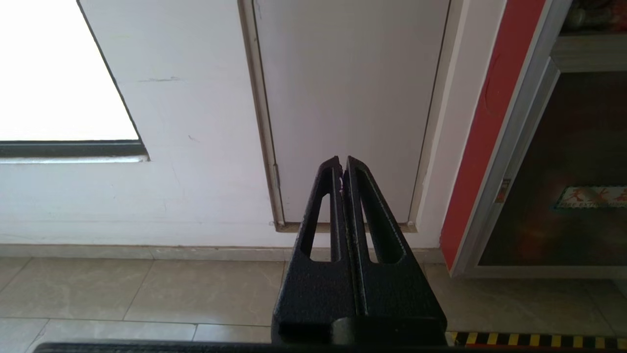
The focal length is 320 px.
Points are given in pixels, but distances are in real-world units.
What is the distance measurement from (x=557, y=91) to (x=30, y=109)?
1.617 m

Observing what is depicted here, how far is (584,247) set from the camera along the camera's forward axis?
3.308 feet

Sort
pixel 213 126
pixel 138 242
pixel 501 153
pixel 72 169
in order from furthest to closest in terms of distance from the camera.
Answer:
pixel 138 242
pixel 72 169
pixel 213 126
pixel 501 153

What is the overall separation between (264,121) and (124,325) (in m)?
0.959

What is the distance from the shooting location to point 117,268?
140.3 centimetres

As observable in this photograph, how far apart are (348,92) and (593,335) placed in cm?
122.4

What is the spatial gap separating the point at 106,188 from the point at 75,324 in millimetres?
545

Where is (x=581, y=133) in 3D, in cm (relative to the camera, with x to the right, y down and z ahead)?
(64.0, -11.6, 76.0)

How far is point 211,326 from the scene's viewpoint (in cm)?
119.7

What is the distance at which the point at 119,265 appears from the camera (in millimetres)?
1416

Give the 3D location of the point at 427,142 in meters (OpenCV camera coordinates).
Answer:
(0.369, -0.128, 1.045)

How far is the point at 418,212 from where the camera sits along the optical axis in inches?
47.87

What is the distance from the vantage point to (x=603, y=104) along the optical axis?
713mm

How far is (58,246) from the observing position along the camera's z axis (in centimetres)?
144.6

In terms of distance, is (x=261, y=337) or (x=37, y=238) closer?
(x=261, y=337)

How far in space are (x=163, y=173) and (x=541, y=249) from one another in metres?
1.318

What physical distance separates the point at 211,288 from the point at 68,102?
2.845ft

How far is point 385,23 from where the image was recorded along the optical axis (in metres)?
0.837

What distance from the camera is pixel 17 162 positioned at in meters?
1.168

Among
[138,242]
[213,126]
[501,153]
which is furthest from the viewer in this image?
[138,242]

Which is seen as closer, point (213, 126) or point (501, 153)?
point (501, 153)

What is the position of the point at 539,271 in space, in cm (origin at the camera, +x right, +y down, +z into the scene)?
(76.9, 31.1, 108.4)
